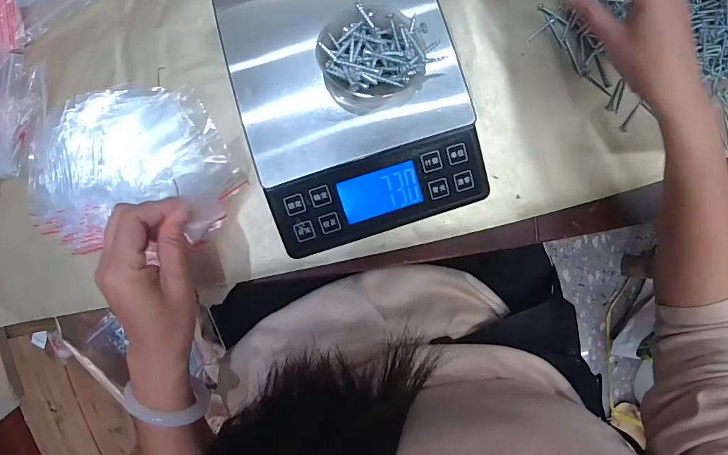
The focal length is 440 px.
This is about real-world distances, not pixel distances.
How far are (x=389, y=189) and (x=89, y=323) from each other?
0.437 m

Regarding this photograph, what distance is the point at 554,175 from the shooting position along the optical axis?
33.5 centimetres

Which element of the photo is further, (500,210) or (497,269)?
(497,269)

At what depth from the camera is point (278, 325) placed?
38.5 centimetres

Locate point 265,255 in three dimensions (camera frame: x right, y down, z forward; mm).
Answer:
(-79, 23, 341)

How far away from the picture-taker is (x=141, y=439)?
0.946 ft

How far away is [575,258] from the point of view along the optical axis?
2.830 ft

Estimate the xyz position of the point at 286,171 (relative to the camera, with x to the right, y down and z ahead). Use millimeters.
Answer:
(-54, -38, 296)

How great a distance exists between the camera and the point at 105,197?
12.70 inches

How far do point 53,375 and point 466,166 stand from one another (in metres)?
1.081

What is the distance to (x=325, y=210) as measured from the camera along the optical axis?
0.322 metres

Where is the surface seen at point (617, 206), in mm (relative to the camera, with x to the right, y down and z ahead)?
(239, -18, 361)

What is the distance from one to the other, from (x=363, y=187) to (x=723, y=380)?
302mm

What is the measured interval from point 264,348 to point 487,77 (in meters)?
0.303

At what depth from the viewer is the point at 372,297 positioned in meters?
0.361

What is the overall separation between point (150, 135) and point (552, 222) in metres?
0.344

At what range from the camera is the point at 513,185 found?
0.336 m

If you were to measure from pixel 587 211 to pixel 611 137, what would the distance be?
0.070 meters

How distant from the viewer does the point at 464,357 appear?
0.305 meters
